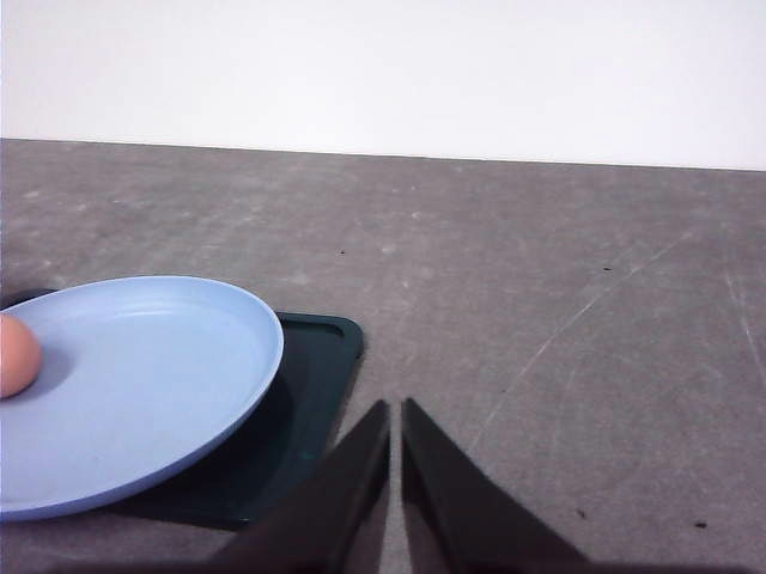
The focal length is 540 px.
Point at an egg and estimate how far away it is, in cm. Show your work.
Location: (19, 347)
Opposite edges: (20, 322), (20, 390)
Span in pixels = 390 - 322 = 68 px
Actual span ≈ 3.8 cm
Distance = focal length · actual span / span in pixels = 540 · 3.8 / 68 = 30.2 cm
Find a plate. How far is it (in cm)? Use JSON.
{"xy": [160, 364], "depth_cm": 32.7}
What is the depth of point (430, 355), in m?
0.349
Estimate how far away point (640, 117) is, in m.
0.650
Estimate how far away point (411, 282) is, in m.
0.430
